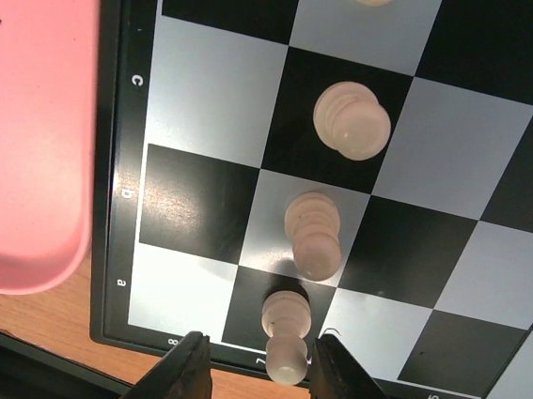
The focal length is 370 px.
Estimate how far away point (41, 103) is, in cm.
11.2
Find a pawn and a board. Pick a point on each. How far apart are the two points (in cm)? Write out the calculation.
Pawn: pixel (285, 313), depth ≈ 11.2 cm
Board: pixel (442, 299), depth ≈ 11.4 cm
Offset in the image plane ≈ 4.9 cm
Depth offset = 11.4 - 11.2 = 0.2 cm
Total distance = sqrt(offset in the image plane^2 + depth offset^2) = sqrt(4.9^2 + 0.2^2) = 4.9 cm
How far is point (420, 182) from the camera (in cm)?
10.0
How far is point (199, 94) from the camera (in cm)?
9.5
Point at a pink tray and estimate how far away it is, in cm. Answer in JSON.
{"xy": [26, 51], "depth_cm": 10.6}
